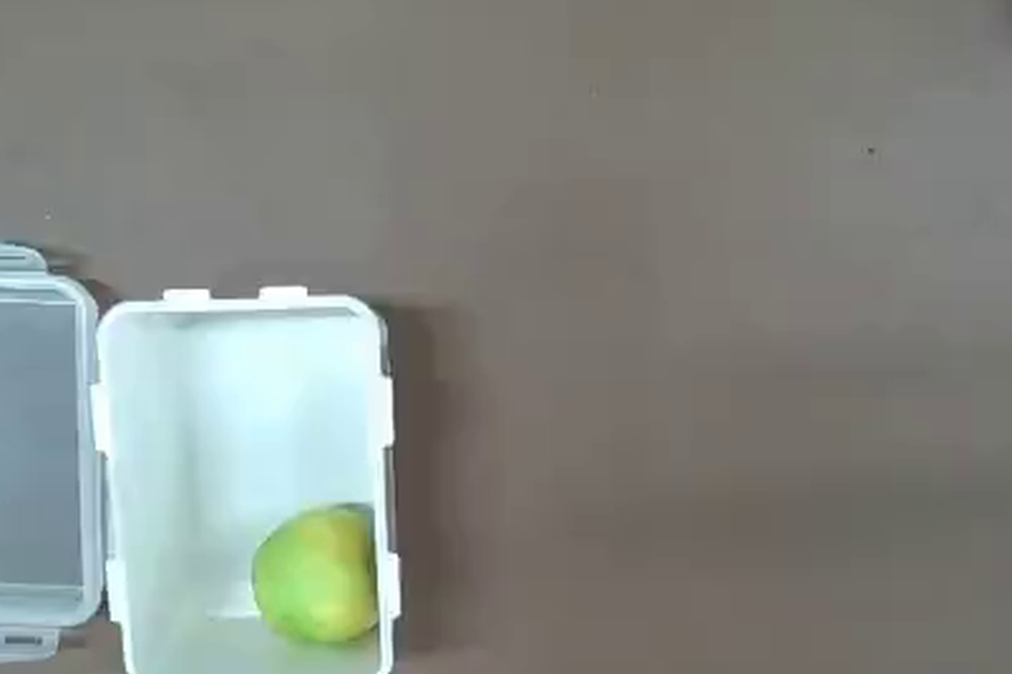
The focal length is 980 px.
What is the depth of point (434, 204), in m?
0.60
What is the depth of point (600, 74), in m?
0.59
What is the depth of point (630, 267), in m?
0.60
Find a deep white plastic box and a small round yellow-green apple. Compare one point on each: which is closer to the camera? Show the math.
Deep white plastic box: at (242, 499), depth ≈ 62.8 cm
Small round yellow-green apple: at (318, 574), depth ≈ 56.7 cm
Comparison: 56.7 < 62.8
Closer: small round yellow-green apple
